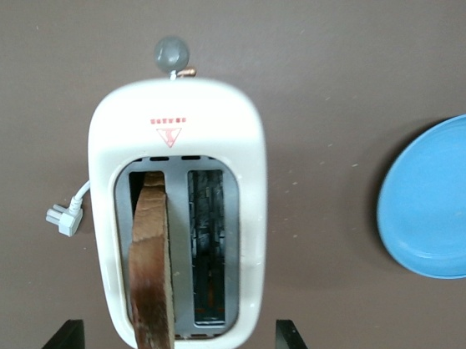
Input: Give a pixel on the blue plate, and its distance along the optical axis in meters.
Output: (426, 200), 0.386 meters
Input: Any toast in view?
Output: Yes
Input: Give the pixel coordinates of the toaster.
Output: (179, 109)
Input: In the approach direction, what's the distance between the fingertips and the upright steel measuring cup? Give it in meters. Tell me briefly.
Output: There isn't an upright steel measuring cup in this view.
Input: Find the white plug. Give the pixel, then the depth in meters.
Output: (63, 220), 0.382 meters
